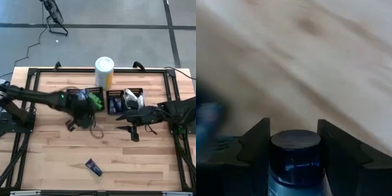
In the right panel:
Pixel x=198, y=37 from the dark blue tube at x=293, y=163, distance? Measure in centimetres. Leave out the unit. 29.1
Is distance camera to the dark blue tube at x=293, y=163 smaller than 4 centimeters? nope
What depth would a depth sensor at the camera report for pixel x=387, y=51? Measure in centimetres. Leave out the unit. 22.0
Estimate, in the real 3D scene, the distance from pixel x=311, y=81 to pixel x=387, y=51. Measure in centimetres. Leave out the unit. 9.7
